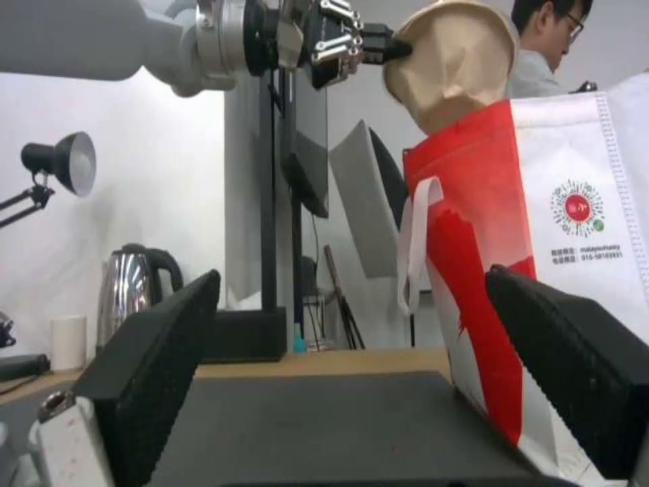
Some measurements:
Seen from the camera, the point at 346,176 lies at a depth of 204.3 cm.
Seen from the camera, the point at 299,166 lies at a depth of 101.3 cm.
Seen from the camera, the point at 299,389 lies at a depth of 61.2 cm.
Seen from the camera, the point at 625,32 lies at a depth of 293.2 cm.
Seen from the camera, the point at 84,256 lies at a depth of 100.5 cm.
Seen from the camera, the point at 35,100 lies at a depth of 102.0 cm.
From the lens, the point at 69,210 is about 100.9 cm away.
